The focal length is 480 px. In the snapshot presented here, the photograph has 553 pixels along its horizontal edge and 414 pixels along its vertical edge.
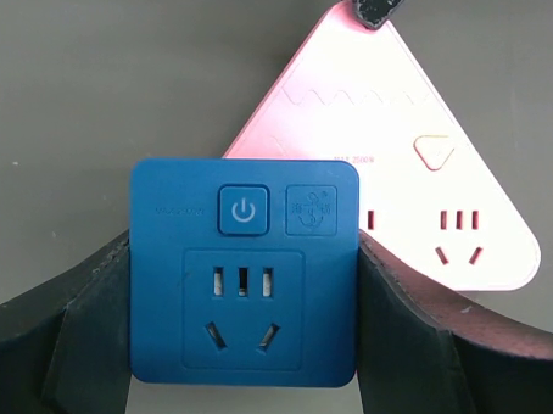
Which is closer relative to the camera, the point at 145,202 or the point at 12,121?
the point at 145,202

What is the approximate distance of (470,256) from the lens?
18.3 cm

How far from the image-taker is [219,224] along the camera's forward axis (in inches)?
4.82

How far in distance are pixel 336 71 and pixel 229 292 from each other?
100 mm

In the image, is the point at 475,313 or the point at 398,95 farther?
the point at 398,95

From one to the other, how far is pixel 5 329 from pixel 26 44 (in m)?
0.184

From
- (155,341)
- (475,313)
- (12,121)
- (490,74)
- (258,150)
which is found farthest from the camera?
(490,74)

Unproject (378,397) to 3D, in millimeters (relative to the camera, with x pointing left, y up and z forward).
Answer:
(-23, -44, 113)

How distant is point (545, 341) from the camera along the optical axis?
2.74 inches

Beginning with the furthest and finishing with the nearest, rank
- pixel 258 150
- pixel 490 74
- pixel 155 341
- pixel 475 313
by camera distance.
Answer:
pixel 490 74
pixel 258 150
pixel 155 341
pixel 475 313

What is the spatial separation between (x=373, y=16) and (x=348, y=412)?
0.530ft

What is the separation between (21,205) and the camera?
0.669 ft

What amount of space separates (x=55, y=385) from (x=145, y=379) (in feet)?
0.152

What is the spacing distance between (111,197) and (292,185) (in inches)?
4.50

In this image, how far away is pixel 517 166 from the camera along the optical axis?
0.228 metres

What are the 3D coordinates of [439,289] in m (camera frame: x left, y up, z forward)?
(-0.032, -0.016, 0.099)

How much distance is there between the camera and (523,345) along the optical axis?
0.214ft

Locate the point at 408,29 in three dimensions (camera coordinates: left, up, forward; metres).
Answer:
(-0.063, 0.086, 0.230)

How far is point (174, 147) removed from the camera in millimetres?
213

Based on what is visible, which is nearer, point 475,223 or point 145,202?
point 145,202

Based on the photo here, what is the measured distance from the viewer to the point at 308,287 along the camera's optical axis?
0.407ft

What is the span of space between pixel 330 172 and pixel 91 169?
128mm

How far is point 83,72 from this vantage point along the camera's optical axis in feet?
0.696
